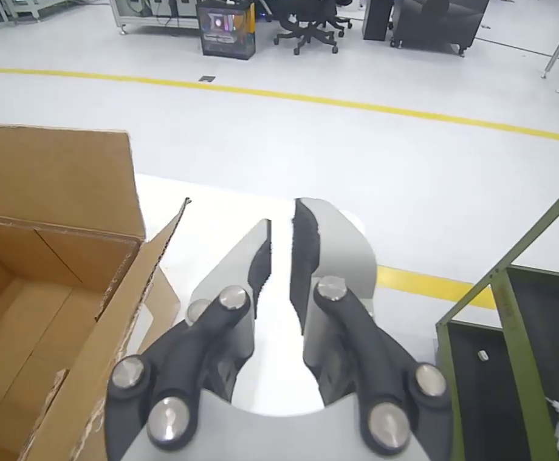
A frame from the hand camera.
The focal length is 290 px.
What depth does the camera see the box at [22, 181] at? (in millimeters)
326
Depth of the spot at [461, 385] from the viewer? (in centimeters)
83.8
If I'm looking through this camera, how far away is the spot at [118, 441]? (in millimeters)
61
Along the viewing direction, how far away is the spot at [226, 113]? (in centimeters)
204.7
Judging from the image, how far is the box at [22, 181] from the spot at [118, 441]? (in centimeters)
38.7
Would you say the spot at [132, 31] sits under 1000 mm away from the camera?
no
